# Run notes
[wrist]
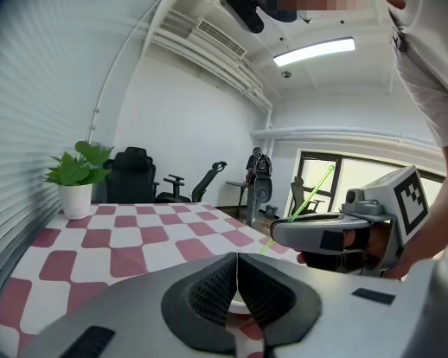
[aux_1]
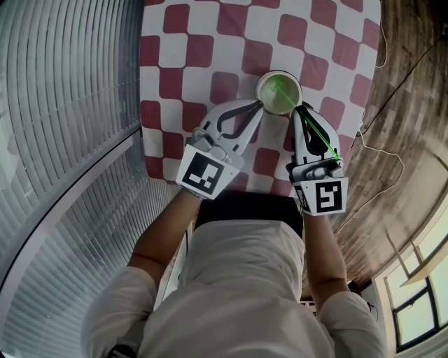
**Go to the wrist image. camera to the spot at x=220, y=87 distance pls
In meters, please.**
2.45m.

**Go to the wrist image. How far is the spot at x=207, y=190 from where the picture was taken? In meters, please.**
2.65m.

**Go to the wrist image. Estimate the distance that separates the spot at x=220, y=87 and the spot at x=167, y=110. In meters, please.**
1.24m.

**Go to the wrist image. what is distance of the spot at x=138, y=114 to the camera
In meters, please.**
1.69m.

